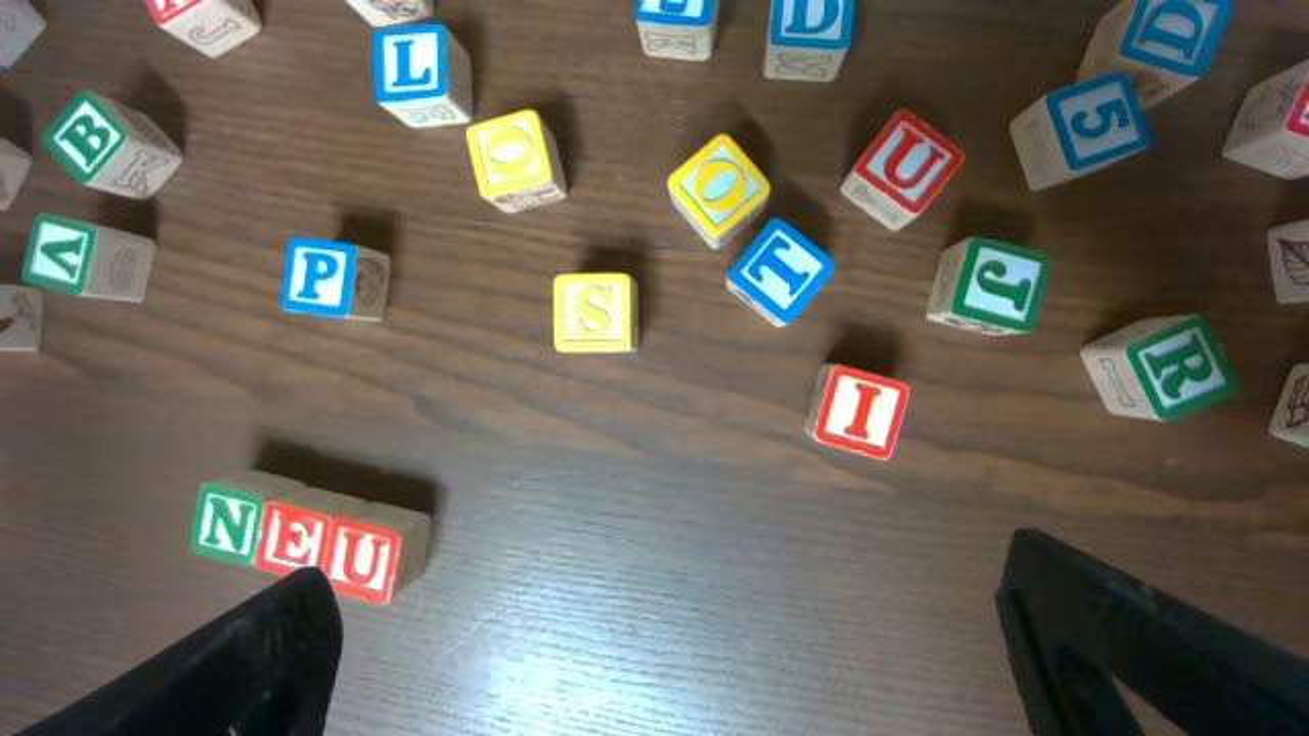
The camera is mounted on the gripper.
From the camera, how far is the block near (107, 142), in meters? That's 0.278 m.
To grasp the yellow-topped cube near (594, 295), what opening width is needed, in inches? Somewhere near 1.3 in.
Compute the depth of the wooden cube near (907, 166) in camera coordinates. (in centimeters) 24.5 cm or so.
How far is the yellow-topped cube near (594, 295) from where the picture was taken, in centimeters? About 25.7 cm from the camera.
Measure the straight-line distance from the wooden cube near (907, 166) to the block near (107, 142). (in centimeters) Best guess: 32.7 cm.
